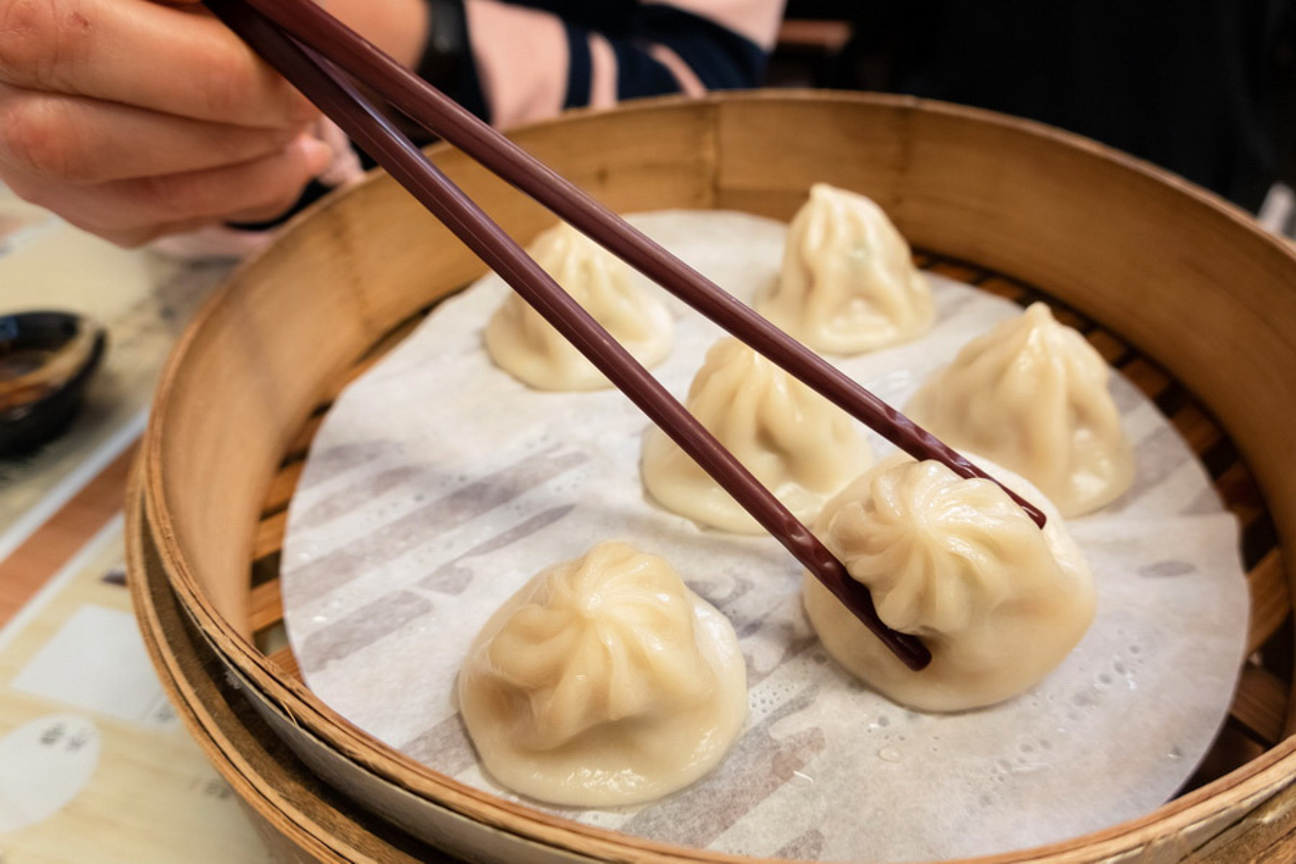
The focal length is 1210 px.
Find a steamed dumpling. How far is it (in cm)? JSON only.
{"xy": [951, 583], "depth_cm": 20.1}
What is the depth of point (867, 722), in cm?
21.4
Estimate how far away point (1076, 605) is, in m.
0.213
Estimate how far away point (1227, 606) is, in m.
0.231
